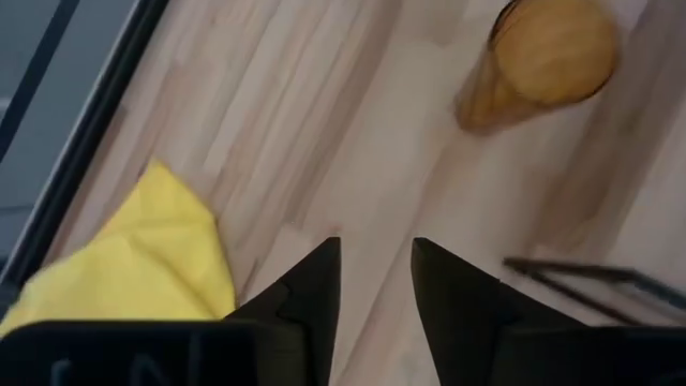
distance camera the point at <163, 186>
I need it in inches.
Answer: ~16.4 inches
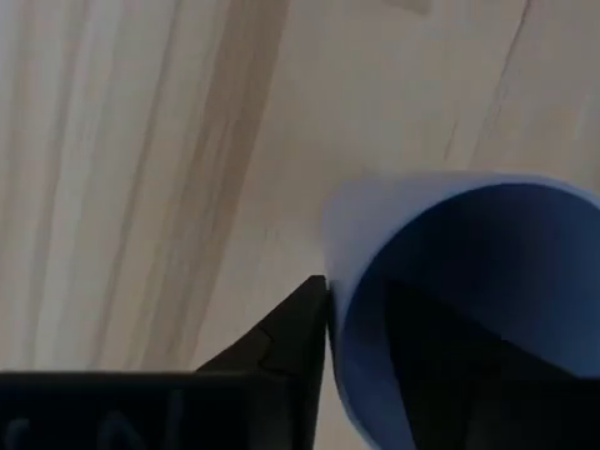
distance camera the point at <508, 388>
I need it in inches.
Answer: ~2.1 inches
